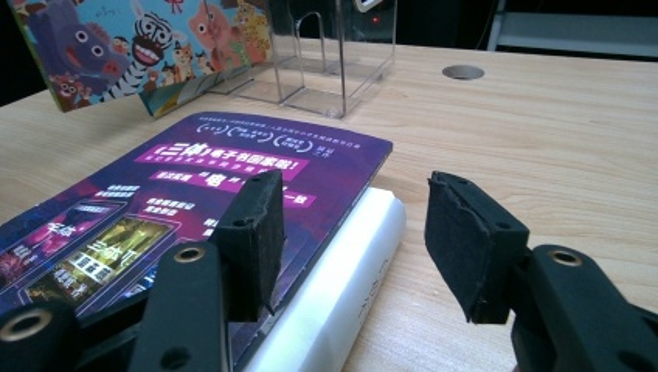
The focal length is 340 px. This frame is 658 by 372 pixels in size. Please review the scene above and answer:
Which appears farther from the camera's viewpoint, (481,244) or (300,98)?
(300,98)

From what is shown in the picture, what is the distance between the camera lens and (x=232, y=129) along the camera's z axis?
25.9 centimetres

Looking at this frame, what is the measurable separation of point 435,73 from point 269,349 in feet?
1.28

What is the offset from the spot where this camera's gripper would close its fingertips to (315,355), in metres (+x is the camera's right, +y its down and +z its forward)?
(-0.014, 0.060, 0.019)

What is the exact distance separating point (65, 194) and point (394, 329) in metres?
0.23

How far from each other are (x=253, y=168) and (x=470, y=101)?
0.26 metres

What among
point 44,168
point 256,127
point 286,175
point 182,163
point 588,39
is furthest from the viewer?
point 588,39

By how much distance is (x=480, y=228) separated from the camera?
0.248 ft

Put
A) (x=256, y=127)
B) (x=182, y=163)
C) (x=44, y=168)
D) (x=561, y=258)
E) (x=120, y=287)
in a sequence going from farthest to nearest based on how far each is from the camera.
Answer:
(x=44, y=168) > (x=256, y=127) > (x=182, y=163) > (x=120, y=287) > (x=561, y=258)

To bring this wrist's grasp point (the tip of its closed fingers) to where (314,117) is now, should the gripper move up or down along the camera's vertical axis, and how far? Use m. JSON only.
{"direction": "up", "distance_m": 0.079}

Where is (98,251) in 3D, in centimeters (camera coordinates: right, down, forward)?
(-11.7, 3.4, 17.0)

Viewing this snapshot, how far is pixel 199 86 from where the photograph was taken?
0.42m

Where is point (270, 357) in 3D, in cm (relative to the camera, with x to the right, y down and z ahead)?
(-2.2, 6.5, 12.7)

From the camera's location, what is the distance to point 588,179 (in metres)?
0.25

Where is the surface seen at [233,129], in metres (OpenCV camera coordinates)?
(-0.072, -0.043, 0.258)

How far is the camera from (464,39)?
63.94 inches

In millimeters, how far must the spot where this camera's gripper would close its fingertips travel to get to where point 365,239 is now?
63

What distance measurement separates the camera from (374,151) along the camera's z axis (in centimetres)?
22.0

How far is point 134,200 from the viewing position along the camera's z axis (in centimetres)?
20.2

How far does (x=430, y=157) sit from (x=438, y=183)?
197 millimetres

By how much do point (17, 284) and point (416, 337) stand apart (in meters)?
0.20

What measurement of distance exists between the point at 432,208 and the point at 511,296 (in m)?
0.04

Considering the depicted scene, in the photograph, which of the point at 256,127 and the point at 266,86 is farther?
the point at 266,86

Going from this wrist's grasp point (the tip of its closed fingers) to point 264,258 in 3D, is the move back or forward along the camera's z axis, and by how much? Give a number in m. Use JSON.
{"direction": "back", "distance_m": 0.031}

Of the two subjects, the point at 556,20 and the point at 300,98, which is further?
the point at 556,20

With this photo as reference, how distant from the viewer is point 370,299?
0.545 ft

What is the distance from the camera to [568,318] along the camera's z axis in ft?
0.17
